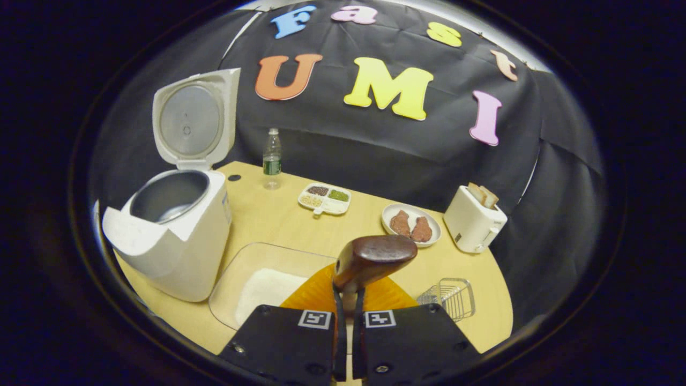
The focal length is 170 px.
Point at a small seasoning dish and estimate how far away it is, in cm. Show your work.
Position in the image: (322, 197)
Endpoints: (300, 194), (348, 206)
Apparent size = sqrt((348 - 300)^2 + (206 - 194)^2) = 49 px
Physical size ≈ 16.8 cm
Distance from the camera = focal length * physical size / apparent size = 170 * 16.8 / 49 = 58.3 cm
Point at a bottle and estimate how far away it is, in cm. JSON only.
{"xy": [272, 148], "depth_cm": 49.9}
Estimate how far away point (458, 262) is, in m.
0.392
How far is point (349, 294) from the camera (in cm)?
9.2
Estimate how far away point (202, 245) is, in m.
0.184
